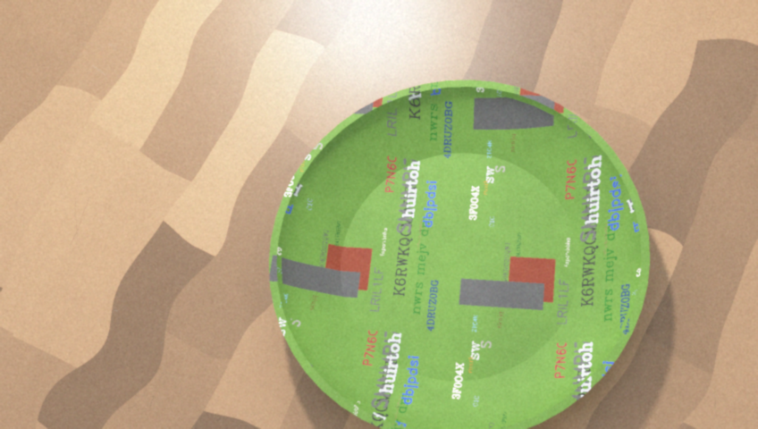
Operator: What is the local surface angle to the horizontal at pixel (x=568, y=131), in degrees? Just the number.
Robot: 43
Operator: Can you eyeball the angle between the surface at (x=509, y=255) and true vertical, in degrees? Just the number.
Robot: 90
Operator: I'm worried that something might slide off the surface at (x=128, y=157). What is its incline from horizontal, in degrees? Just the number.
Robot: 0
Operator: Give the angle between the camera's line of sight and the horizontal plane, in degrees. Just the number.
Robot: 67
